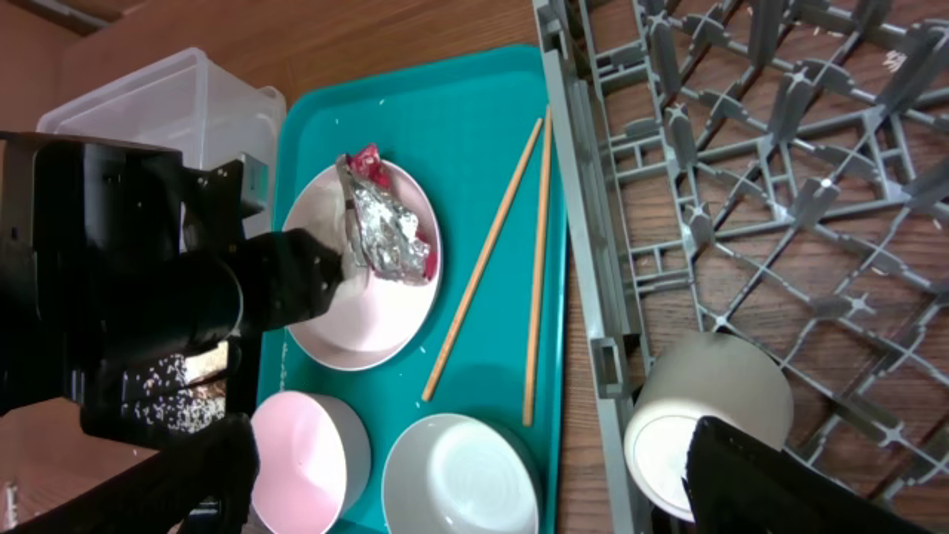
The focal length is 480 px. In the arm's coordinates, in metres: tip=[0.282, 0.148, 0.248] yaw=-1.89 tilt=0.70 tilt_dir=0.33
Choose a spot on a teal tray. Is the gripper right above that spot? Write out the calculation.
Teal tray: pixel (450, 111)
Going straight down, the gripper lands at: (617, 369)
Error right in the picture ≈ -0.150 m
Error up in the picture ≈ 0.199 m
Picture right, in the arm's axes = (cos(yaw), sin(yaw)) = (cos(-1.89), sin(-1.89)) = (-0.314, -0.949)
Picture up, in the arm's axes = (-sin(yaw), cos(yaw)) = (0.949, -0.314)
Move = error right × picture right + error up × picture up = -0.150 × (-0.314, -0.949) + 0.199 × (0.949, -0.314) = (0.236, 0.080) m
New position = tip + move = (0.282, 0.148) + (0.236, 0.080) = (0.518, 0.228) m
Distance to move = √(0.236² + 0.080²) = 0.249 m
Lined up (within 0.02 m)? 0.249 ≥ 0.02, so no
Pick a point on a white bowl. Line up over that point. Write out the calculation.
White bowl: pixel (371, 324)
Going straight down, the gripper lands at: (617, 369)
Error right in the picture ≈ -0.224 m
Error up in the picture ≈ 0.020 m
Picture right, in the arm's axes = (cos(yaw), sin(yaw)) = (cos(-1.89), sin(-1.89)) = (-0.314, -0.949)
Picture up, in the arm's axes = (-sin(yaw), cos(yaw)) = (0.949, -0.314)
Move = error right × picture right + error up × picture up = -0.224 × (-0.314, -0.949) + 0.020 × (0.949, -0.314) = (0.089, 0.206) m
New position = tip + move = (0.282, 0.148) + (0.089, 0.206) = (0.371, 0.354) m
Distance to move = √(0.089² + 0.206²) = 0.224 m
Lined up before the move (within 0.02 m)? 0.224 ≥ 0.02, so no
